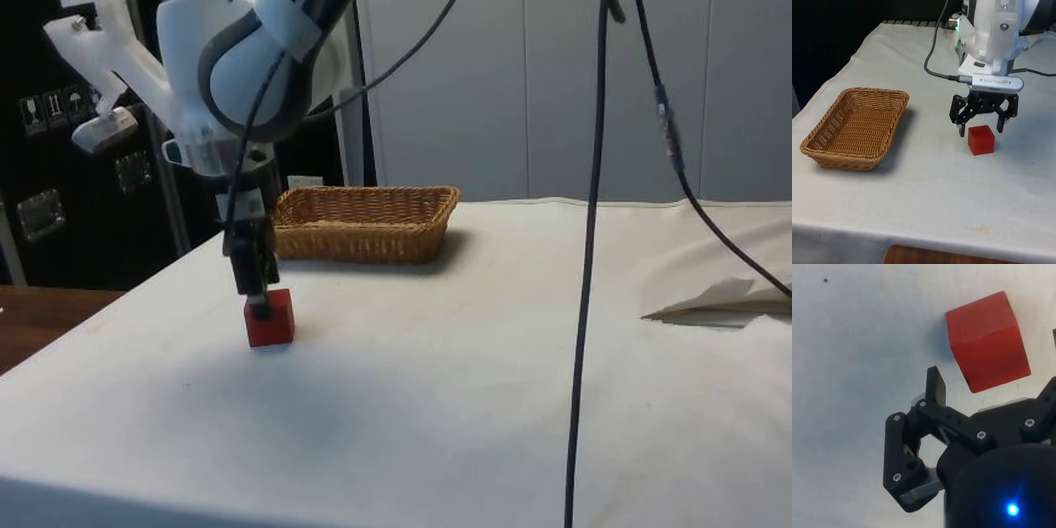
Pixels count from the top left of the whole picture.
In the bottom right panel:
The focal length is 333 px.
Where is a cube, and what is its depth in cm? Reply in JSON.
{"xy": [987, 341], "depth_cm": 23.1}
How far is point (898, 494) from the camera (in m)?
0.148
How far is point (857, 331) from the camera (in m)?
0.275
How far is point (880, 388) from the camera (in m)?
0.317
